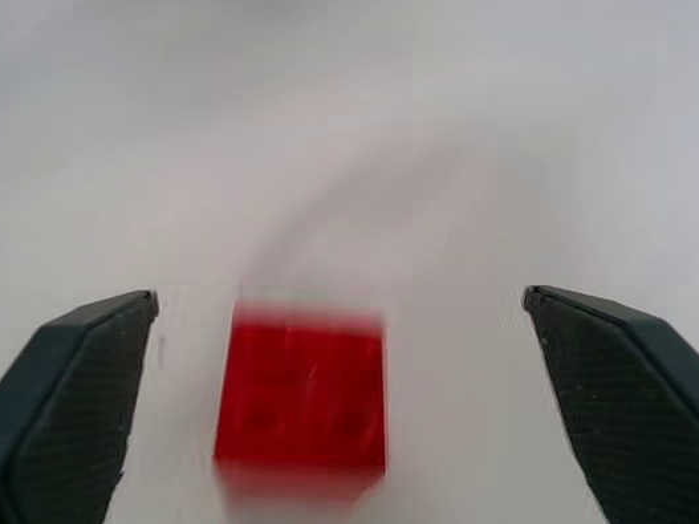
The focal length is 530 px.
Q1. Is it the spot at pixel (559, 345) or the spot at pixel (328, 263) that's closer to the camera?
A1. the spot at pixel (559, 345)

Q2. How far is the spot at pixel (694, 414) to the spot at pixel (17, 398)? Use millimeters. Don't use digits.
A2. eighty-one millimetres

Q3. How far is the spot at pixel (694, 414) from me, looking through this camera? Use millimeters. Don't use digits.
A3. sixty-four millimetres

Q4. how far the spot at pixel (328, 263) from the spot at pixel (559, 345)
Use millimeters. Don't use digits.
A4. eighty-three millimetres

Q5. Range to the spot at pixel (17, 398)? Use millimeters. Don't use digits.
A5. sixty millimetres

Q6. The spot at pixel (350, 238): less than 410 millimetres from camera? Yes or no?
A6. yes

Q7. Find the depth of the spot at pixel (328, 442). Use millimeters. Don't use digits.
A7. ninety-seven millimetres

